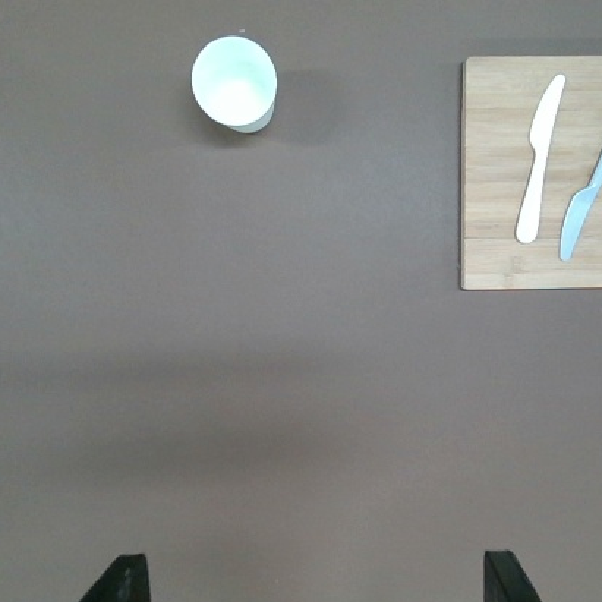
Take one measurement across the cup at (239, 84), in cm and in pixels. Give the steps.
True size ≈ 7.6 cm
Edge pixels: (192, 84), (276, 84)
Size in the image = 276 - 192 = 84 px
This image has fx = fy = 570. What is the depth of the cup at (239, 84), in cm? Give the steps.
Distance = focal length · true size / size in the image = 570 · 7.6 / 84 = 51.6 cm
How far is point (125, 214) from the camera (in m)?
0.600
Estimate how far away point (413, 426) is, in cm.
64.9
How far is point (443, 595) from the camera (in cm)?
68.4
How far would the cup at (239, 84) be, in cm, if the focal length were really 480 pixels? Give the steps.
Distance = focal length · true size / size in the image = 480 · 7.6 / 84 = 43.4 cm
